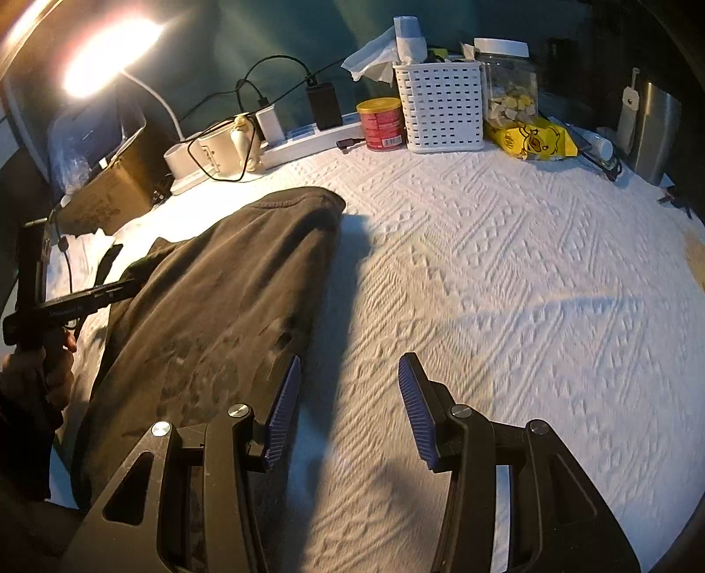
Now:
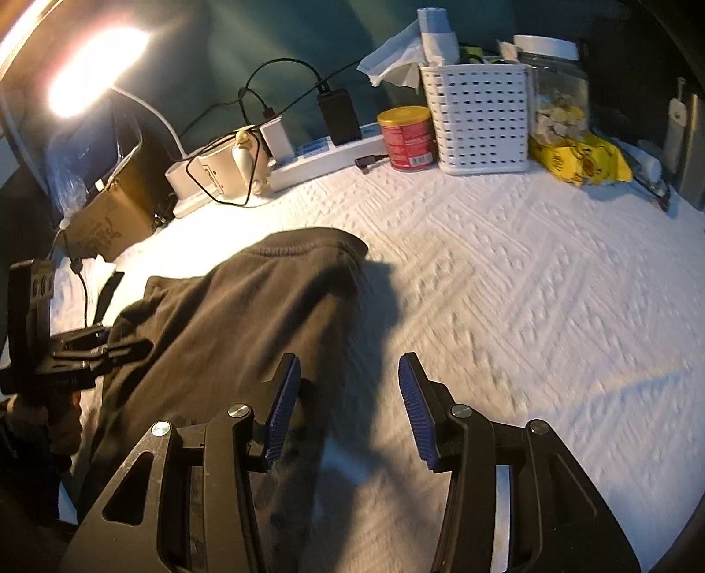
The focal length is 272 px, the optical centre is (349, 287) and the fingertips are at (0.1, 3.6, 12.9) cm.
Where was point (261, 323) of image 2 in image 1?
[261, 255]
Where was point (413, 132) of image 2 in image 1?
[386, 118]
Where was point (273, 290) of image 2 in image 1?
[271, 229]
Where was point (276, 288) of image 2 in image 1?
[273, 228]
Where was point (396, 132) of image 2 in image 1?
[371, 118]
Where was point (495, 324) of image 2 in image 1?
[445, 252]
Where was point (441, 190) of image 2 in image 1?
[408, 164]
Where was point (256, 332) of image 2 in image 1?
[257, 260]
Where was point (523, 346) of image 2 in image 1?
[469, 267]
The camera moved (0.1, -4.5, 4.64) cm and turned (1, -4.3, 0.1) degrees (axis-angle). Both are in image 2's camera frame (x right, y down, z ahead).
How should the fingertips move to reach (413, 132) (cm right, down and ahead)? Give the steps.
Match in image 1: (386, 118)
Lens distortion: too large to triangulate
Estimated depth ≈ 23.6 cm
Right of the camera ≈ 6.4 cm
Down from the camera ≈ -15.6 cm
From the fingertips = (right, down, depth) - fingertips = (6.4, -15.6, 23.6) - (0.1, 3.6, 12.9) = (6.3, -19.2, 10.7) cm
Would closing now pinch that exact spot? no
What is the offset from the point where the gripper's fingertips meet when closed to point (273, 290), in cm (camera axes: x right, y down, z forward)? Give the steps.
Match in image 1: (271, 229)
Lens distortion: small
Without the rotation = (271, 229) rotated by (-1, 4.3, -0.1) degrees = (293, 235)
Parallax in y = 235 - 290 = -55 px
Pixels from centre = 235 - 287 = -52 px
Depth = (focal length * move down - pixels from centre * move ahead) / parallax = (272 * (-4.5) - (-52) * 4.64) / (-55) = (-1224 - (-241.28)) / (-55) = -982.72 / (-55) = 17.9 cm
Right of the camera = (x - centre x) * depth / focal length = (273 - 349) * 17.9 / 272 = -5.0 cm
Down from the camera = (y - centre y) * depth / focal length = (290 - 287) * 17.9 / 272 = 0.2 cm
From the fingertips = (right, down, depth) - fingertips = (-5.0, 0.2, 17.9) - (0.1, 3.6, 12.9) = (-5.1, -3.4, 5.0) cm
Would closing now pinch that exact spot? no
